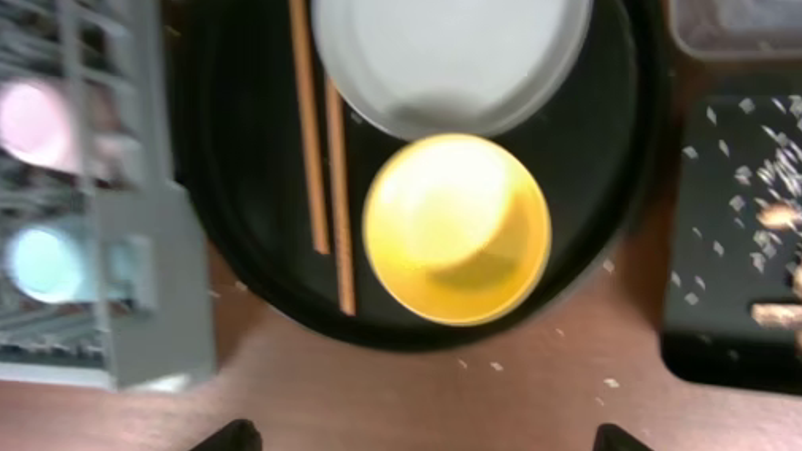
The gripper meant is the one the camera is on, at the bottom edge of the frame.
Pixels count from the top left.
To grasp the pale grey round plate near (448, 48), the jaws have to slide right.
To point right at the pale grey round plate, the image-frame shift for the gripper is up.
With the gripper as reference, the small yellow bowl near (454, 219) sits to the right.
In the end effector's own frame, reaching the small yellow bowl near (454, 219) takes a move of 0.9 inches to the right, 2.3 inches down and 11.1 inches forward.
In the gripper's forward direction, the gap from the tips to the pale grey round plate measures 12.6 inches.
